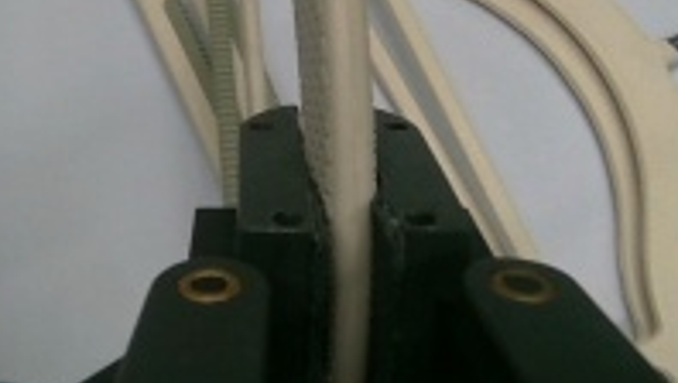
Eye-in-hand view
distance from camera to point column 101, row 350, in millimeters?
about 187 millimeters

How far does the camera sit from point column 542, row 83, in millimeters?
about 234 millimeters

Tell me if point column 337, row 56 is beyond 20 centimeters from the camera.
no

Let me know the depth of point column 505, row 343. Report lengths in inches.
about 2.6 inches

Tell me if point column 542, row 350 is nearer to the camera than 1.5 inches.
no

